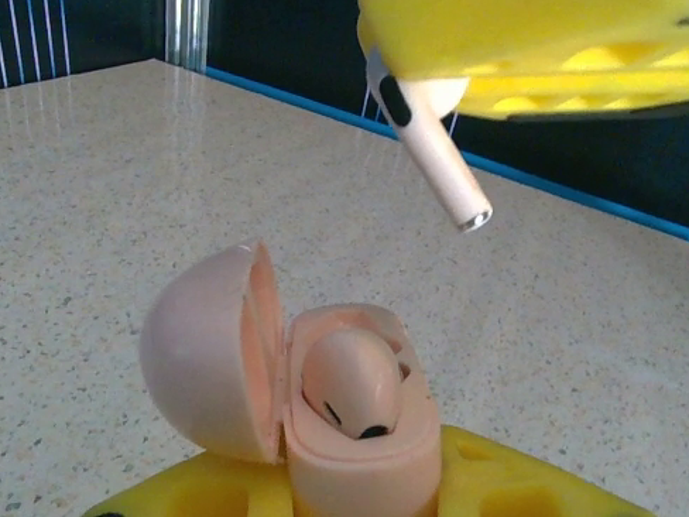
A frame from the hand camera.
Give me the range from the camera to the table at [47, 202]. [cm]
37.6cm
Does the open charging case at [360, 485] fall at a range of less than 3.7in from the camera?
yes
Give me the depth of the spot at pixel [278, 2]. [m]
0.656m
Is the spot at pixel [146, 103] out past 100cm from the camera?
no
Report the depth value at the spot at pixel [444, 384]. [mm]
296mm
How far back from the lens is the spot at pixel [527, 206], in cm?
51.5cm
